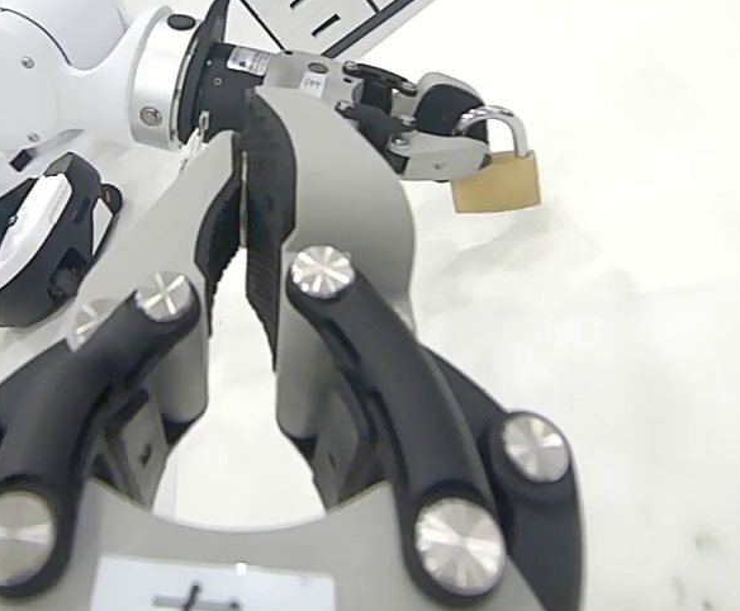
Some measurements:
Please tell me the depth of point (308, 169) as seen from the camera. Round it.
Approximately 4 in.
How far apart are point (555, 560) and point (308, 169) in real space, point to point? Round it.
About 2 in apart.
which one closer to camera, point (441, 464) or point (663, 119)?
Point (441, 464) is closer to the camera.
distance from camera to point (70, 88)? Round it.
It's roughly 10 in from the lens.
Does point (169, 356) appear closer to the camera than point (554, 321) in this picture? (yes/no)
Yes
